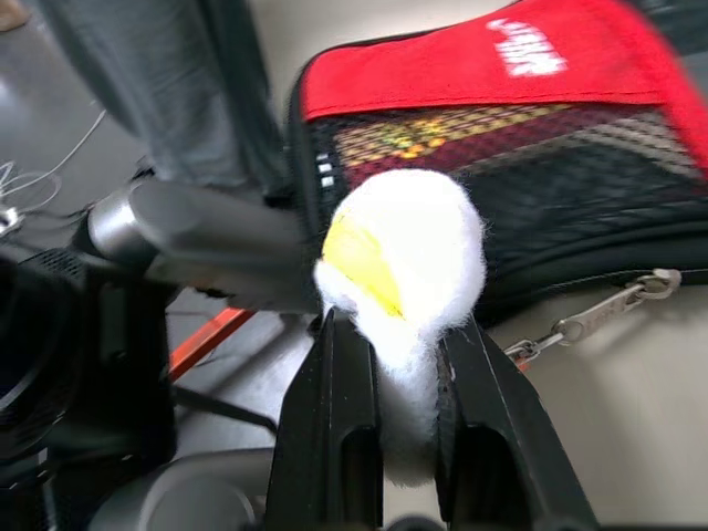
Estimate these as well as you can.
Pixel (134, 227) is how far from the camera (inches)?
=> About 13.0 inches from the camera.
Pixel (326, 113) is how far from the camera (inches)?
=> About 6.4 inches from the camera.
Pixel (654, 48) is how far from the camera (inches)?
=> About 5.8 inches from the camera.
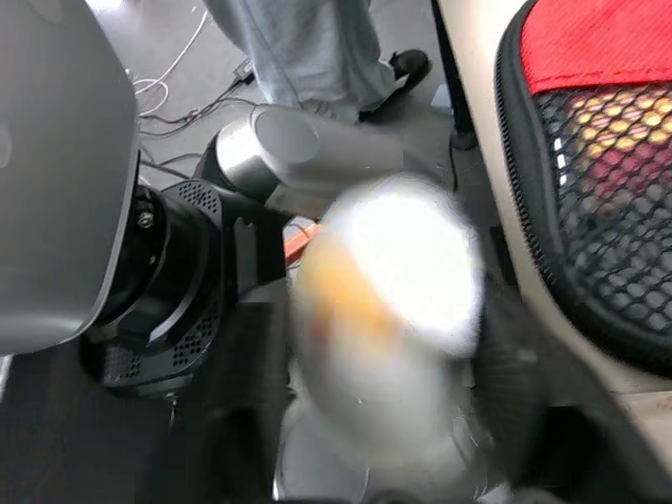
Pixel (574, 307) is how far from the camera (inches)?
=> About 4.6 inches from the camera.
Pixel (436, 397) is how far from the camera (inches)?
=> About 3.0 inches from the camera.
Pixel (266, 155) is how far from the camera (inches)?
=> About 11.8 inches from the camera.
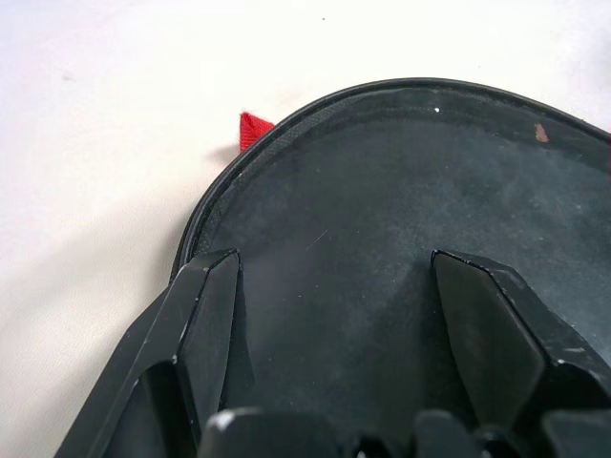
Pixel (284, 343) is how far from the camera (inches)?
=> About 3.8 inches from the camera.
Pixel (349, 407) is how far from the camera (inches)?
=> About 3.5 inches from the camera.
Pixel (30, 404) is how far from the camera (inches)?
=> About 3.6 inches from the camera.
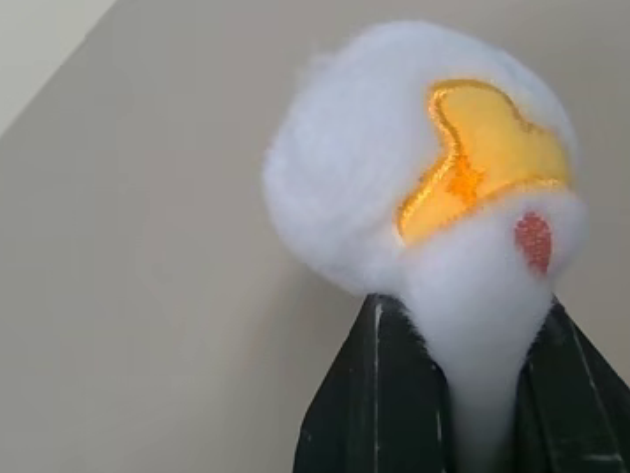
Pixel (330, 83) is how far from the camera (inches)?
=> About 3.6 inches from the camera.
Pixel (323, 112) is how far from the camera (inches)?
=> About 3.4 inches from the camera.
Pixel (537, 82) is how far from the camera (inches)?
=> About 3.7 inches from the camera.
